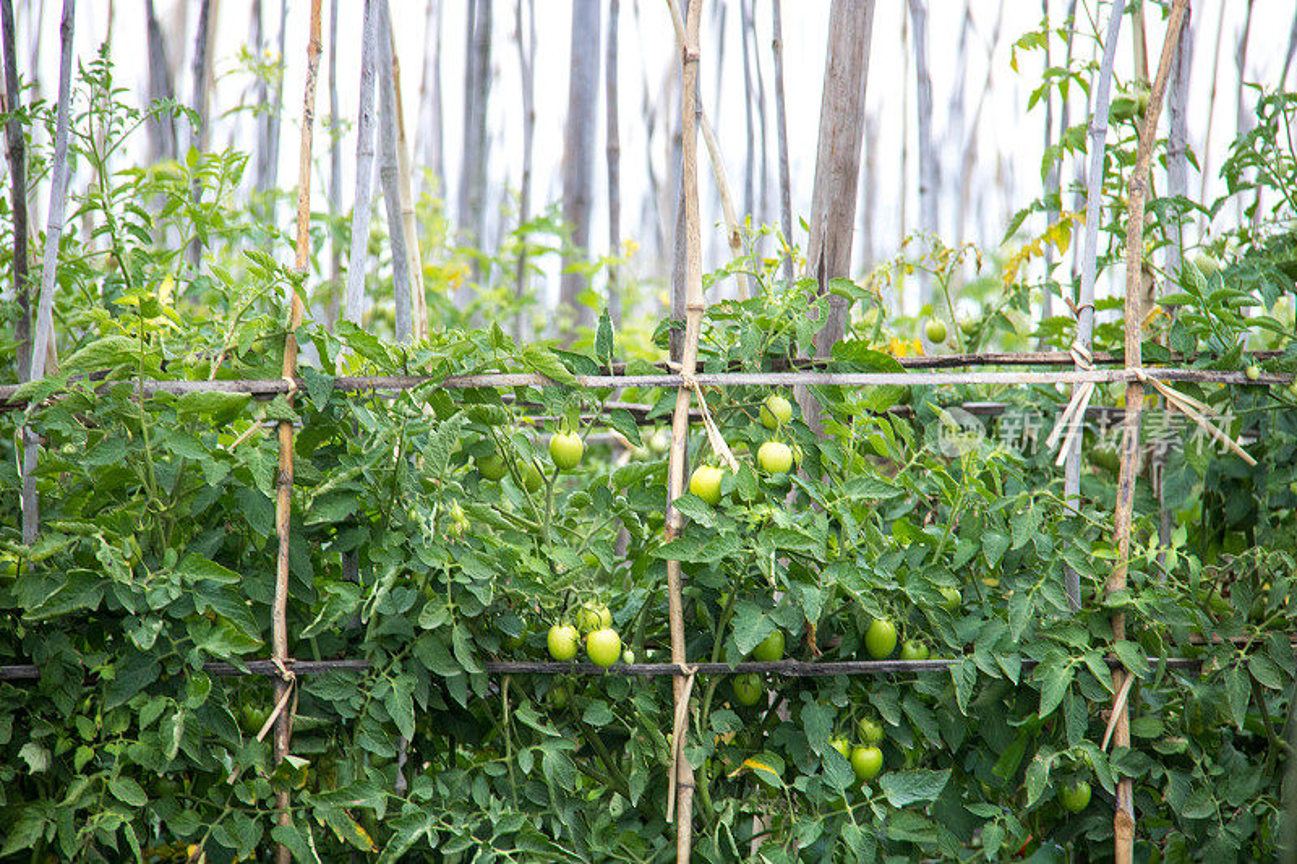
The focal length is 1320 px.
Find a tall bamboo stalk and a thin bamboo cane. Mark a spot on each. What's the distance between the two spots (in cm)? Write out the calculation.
Tall bamboo stalk: pixel (1134, 415), depth ≈ 178.4 cm
Thin bamboo cane: pixel (407, 203), depth ≈ 210.6 cm
Gap in the image plane ≈ 109.3 cm
Depth gap = 210.6 - 178.4 = 32.2 cm
Total distance = √(gap in the image plane² + depth gap²) = √(109.3² + 32.2²) = 113.9 cm
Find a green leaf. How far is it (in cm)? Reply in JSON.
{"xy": [913, 785], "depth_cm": 169.6}
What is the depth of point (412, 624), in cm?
171.7
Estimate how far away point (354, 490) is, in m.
1.72
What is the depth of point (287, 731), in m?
1.73
